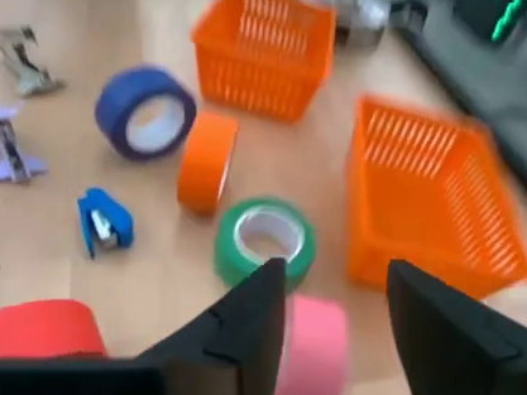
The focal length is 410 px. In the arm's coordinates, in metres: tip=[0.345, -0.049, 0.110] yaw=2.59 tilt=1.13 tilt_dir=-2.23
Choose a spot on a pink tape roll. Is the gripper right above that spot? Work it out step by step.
Pink tape roll: pixel (317, 348)
Going straight down, the gripper lands at: (282, 385)
Offset right in the picture ≈ 0.013 m
Offset up in the picture ≈ 0.014 m
Picture right, in the arm's axes = (cos(yaw), sin(yaw)) = (cos(2.59), sin(2.59)) = (-0.852, 0.524)
Picture up, in the arm's axes = (-sin(yaw), cos(yaw)) = (-0.524, -0.852)
Move = offset right · picture right + offset up · picture up = 0.013 · (-0.852, 0.524) + 0.014 · (-0.524, -0.852) = (-0.018, -0.005) m
New position = tip + move = (0.345, -0.049) + (-0.018, -0.005) = (0.327, -0.054) m
Distance to move = √((-0.018)² + (-0.005)²) = 0.019 m
Lined up (within 0.02 m)? 0.019 < 0.02, so yes
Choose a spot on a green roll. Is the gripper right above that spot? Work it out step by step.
Green roll: pixel (264, 239)
Going straight down, the gripper lands at: (282, 385)
Offset right in the picture ≈ -0.007 m
Offset up in the picture ≈ 0.113 m
Picture right, in the arm's axes = (cos(yaw), sin(yaw)) = (cos(2.59), sin(2.59)) = (-0.852, 0.524)
Picture up, in the arm's axes = (-sin(yaw), cos(yaw)) = (-0.524, -0.852)
Move = offset right · picture right + offset up · picture up = -0.007 · (-0.852, 0.524) + 0.113 · (-0.524, -0.852) = (-0.053, -0.100) m
New position = tip + move = (0.345, -0.049) + (-0.053, -0.100) = (0.292, -0.149) m
Distance to move = √((-0.053)² + (-0.100)²) = 0.113 m
Lined up (within 0.02 m)? 0.113 ≥ 0.02, so no
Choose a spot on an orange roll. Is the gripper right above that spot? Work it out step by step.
Orange roll: pixel (207, 162)
Going straight down, the gripper lands at: (282, 385)
Offset right in the picture ≈ -0.050 m
Offset up in the picture ≈ 0.123 m
Picture right, in the arm's axes = (cos(yaw), sin(yaw)) = (cos(2.59), sin(2.59)) = (-0.852, 0.524)
Picture up, in the arm's axes = (-sin(yaw), cos(yaw)) = (-0.524, -0.852)
Move = offset right · picture right + offset up · picture up = -0.050 · (-0.852, 0.524) + 0.123 · (-0.524, -0.852) = (-0.022, -0.131) m
New position = tip + move = (0.345, -0.049) + (-0.022, -0.131) = (0.323, -0.180) m
Distance to move = √((-0.022)² + (-0.131)²) = 0.133 m
Lined up (within 0.02 m)? 0.133 ≥ 0.02, so no
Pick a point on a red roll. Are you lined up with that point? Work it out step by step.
Red roll: pixel (14, 330)
Going straight down, the gripper lands at: (282, 385)
Offset right in the picture ≈ -0.100 m
Offset up in the picture ≈ 0.006 m
Picture right, in the arm's axes = (cos(yaw), sin(yaw)) = (cos(2.59), sin(2.59)) = (-0.852, 0.524)
Picture up, in the arm's axes = (-sin(yaw), cos(yaw)) = (-0.524, -0.852)
Move = offset right · picture right + offset up · picture up = -0.100 · (-0.852, 0.524) + 0.006 · (-0.524, -0.852) = (0.082, -0.058) m
New position = tip + move = (0.345, -0.049) + (0.082, -0.058) = (0.427, -0.107) m
Distance to move = √(0.082² + (-0.058)²) = 0.100 m
Lined up (within 0.02 m)? 0.100 ≥ 0.02, so no
